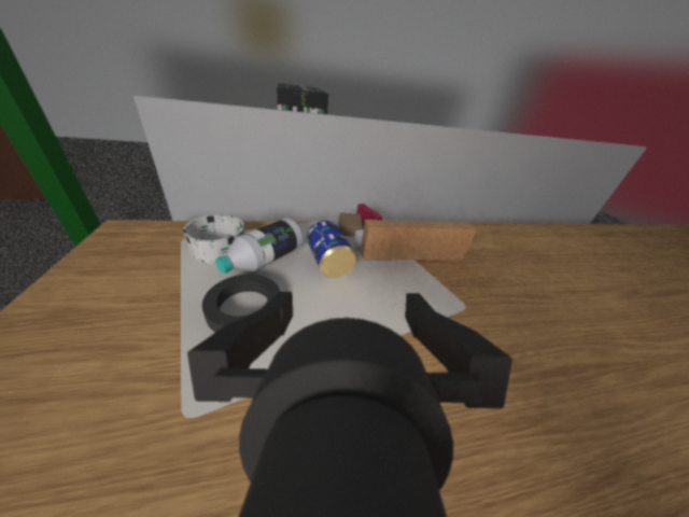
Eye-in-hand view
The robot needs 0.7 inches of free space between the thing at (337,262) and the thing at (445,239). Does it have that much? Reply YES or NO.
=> YES
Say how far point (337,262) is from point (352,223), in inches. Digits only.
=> 7.5
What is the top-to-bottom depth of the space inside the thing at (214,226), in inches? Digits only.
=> 1.9
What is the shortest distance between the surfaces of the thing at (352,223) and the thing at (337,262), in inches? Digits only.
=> 2.1
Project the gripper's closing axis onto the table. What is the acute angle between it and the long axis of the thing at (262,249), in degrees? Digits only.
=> 54
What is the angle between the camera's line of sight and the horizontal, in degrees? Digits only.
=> 35
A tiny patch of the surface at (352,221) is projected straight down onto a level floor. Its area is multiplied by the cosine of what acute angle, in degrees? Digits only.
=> 1
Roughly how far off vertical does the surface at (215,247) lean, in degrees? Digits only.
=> 1
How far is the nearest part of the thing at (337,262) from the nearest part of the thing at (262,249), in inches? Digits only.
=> 0.4
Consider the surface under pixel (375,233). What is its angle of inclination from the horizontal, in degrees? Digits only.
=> 88
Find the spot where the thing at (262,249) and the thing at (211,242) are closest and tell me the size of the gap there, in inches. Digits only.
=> 0.5
